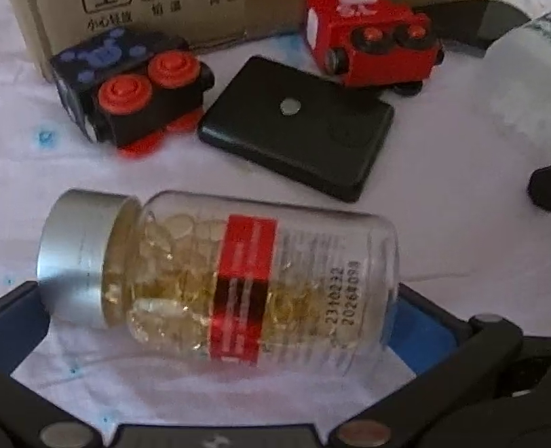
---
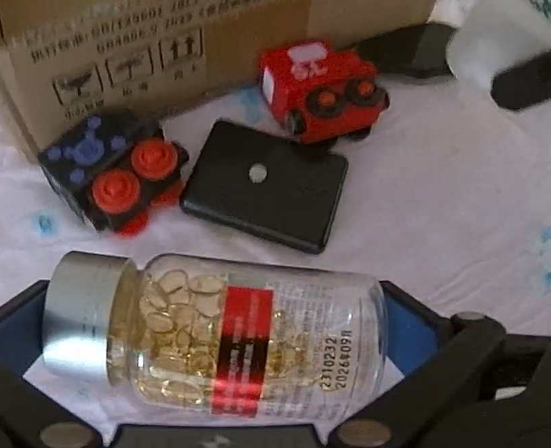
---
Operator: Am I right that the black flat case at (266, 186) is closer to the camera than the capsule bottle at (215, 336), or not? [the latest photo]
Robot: no
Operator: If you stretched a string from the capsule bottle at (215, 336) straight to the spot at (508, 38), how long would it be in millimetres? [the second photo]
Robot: roughly 156 mm
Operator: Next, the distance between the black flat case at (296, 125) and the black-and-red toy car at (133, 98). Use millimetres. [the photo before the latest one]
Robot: That's roughly 63 mm.
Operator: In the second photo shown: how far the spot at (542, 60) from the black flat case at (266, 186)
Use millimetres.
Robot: ~128 mm
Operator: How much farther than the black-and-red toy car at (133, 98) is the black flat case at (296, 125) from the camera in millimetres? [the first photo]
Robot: That's about 26 mm.
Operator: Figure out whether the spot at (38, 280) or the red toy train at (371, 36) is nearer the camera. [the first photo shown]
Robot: That would be the spot at (38, 280).
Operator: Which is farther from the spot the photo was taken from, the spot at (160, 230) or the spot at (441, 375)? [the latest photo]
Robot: The spot at (160, 230) is the farther one.
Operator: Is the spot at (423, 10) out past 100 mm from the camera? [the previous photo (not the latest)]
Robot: yes
